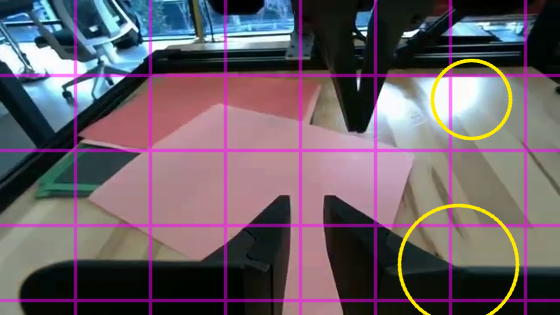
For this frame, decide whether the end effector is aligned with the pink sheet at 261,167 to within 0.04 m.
No.
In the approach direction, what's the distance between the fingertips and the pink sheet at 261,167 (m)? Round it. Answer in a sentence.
Ignoring sideways offset, the pink sheet at 261,167 is ahead of the fingertips along the approach axis by 0.22 m.
